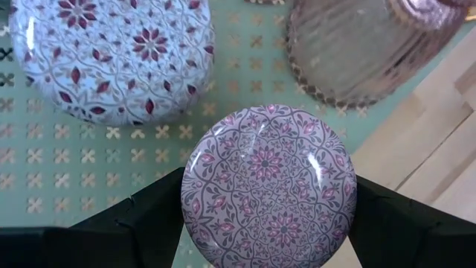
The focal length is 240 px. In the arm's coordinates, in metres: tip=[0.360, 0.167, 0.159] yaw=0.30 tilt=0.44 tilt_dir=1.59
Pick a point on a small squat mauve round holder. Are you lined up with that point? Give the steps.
Small squat mauve round holder: at (269, 185)
Going straight down, the gripper lands at: (262, 178)
Error right in the picture ≈ -0.003 m
Error up in the picture ≈ 0.000 m
Picture right, in the arm's axes = (cos(yaw), sin(yaw)) = (cos(0.30), sin(0.30)) = (0.955, 0.296)
Picture up, in the arm's axes = (-sin(yaw), cos(yaw)) = (-0.296, 0.955)
Move = error right × picture right + error up × picture up = -0.003 × (0.955, 0.296) + 0.000 × (-0.296, 0.955) = (-0.003, -0.001) m
Goal = tip + move = (0.360, 0.167) + (-0.003, -0.001) = (0.357, 0.166) m
Distance to move = √((-0.003)² + (-0.001)²) = 0.003 m
Lined up (within 0.02 m)? 0.003 < 0.02, so yes
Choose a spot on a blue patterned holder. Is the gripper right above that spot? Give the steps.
Blue patterned holder: at (111, 55)
Going straight down, the gripper lands at: (262, 178)
Error right in the picture ≈ -0.053 m
Error up in the picture ≈ 0.041 m
Picture right, in the arm's axes = (cos(yaw), sin(yaw)) = (cos(0.30), sin(0.30)) = (0.955, 0.296)
Picture up, in the arm's axes = (-sin(yaw), cos(yaw)) = (-0.296, 0.955)
Move = error right × picture right + error up × picture up = -0.053 × (0.955, 0.296) + 0.041 × (-0.296, 0.955) = (-0.063, 0.023) m
Goal = tip + move = (0.360, 0.167) + (-0.063, 0.023) = (0.297, 0.190) m
Distance to move = √((-0.063)² + 0.023²) = 0.067 m
Lined up (within 0.02 m)? 0.067 ≥ 0.02, so no
